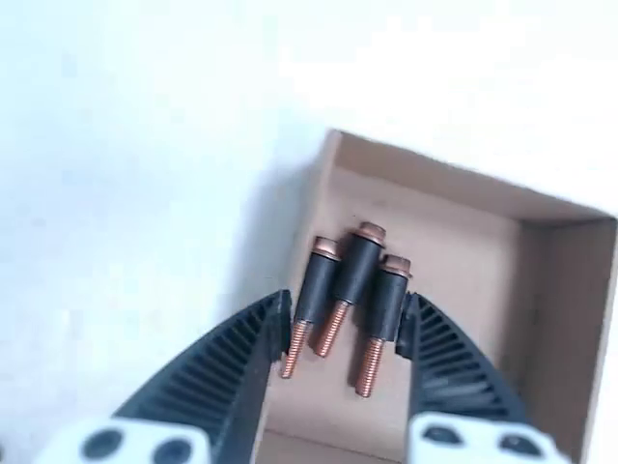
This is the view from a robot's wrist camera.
What distance is the spot at pixel (474, 251) from the camera at?
1: 242 millimetres
2: 531 millimetres
Answer: 1
What distance is the open brown cardboard box at (436, 186) from the camera at?
1: 226 millimetres
2: 936 millimetres
3: 459 millimetres
4: 1906 millimetres
Answer: 1
What distance is the spot at pixel (491, 277) from the camera at?
1: 381 millimetres
2: 601 millimetres
3: 242 millimetres
4: 154 millimetres
Answer: 3
What distance is the spot at pixel (92, 110) from the camera at?
1: 499 millimetres
2: 228 millimetres
Answer: 2
What distance is the spot at pixel (79, 234) from the camera at?
1: 224 millimetres
2: 70 millimetres
3: 39 millimetres
4: 125 millimetres
Answer: 1
What distance is the spot at pixel (396, 18) from the camera at?
1: 248 millimetres
2: 450 millimetres
Answer: 1
Depth estimate for the spot at pixel (556, 444), please.
1: 208 millimetres
2: 128 millimetres
Answer: 1
